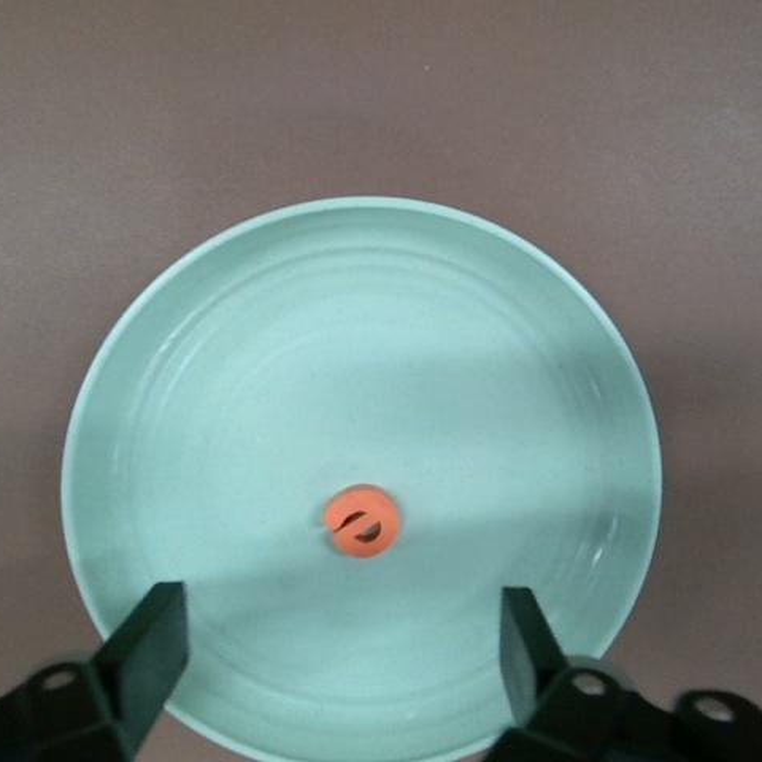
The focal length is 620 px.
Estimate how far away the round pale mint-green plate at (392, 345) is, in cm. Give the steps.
True size ≈ 19.4 cm
Edges: (64, 479), (659, 479)
Size in the image = 659 − 64 = 595 px
Depth = focal length × true size ÷ size in the image = 620 × 19.4 ÷ 595 = 20.2 cm
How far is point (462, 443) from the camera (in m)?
0.221
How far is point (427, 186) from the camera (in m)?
0.214
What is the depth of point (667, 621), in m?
0.240
